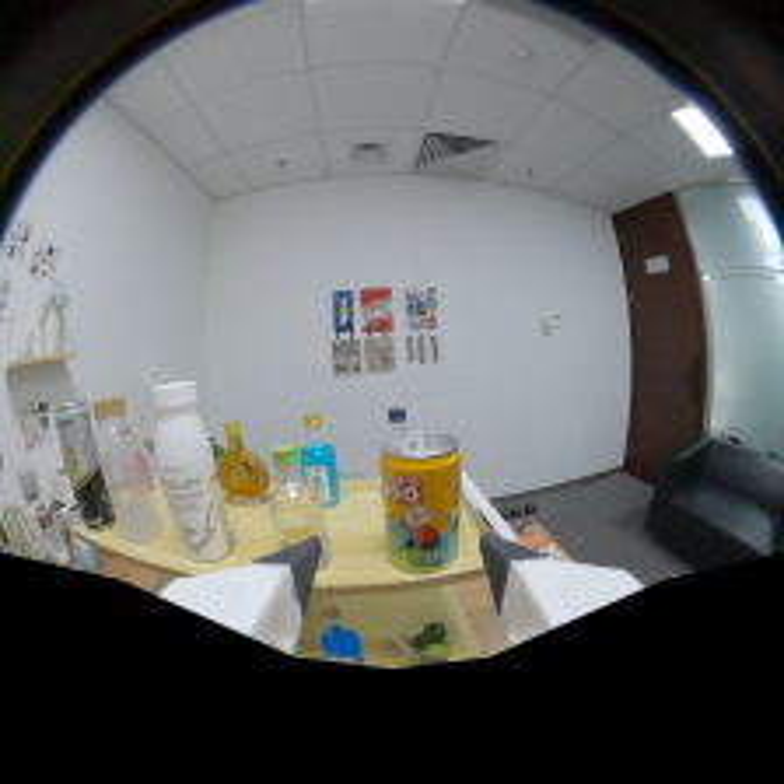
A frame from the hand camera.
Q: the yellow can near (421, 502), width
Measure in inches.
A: 1.9 in
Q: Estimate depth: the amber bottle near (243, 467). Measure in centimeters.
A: 29.9 cm
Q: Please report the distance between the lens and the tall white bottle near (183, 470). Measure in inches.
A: 7.1 in
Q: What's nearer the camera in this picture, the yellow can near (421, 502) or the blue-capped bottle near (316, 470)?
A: The yellow can
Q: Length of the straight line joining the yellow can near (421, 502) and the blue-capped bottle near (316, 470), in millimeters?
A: 145 mm
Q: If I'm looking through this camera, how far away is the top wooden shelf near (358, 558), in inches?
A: 8.5 in
